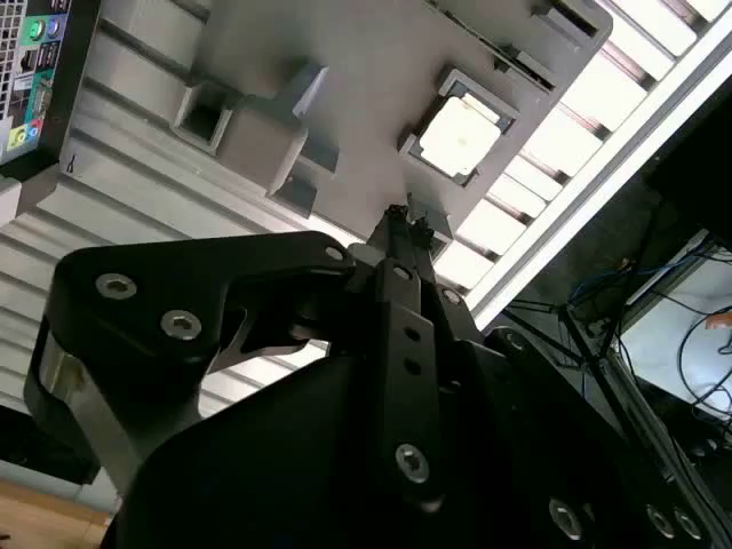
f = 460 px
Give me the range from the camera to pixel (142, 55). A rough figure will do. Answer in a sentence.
Pixel (142, 55) is at a depth of 296 millimetres.
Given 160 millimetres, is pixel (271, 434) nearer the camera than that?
Yes.
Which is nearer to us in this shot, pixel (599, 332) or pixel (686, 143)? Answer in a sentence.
Of the two, pixel (599, 332) and pixel (686, 143), the one nearest the camera is pixel (686, 143).
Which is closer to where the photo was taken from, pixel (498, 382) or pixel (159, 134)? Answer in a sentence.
Of the two, pixel (498, 382) and pixel (159, 134), the one nearest the camera is pixel (498, 382).
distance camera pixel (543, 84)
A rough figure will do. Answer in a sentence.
Along the camera's viewing axis, pixel (543, 84) is 277 millimetres out.
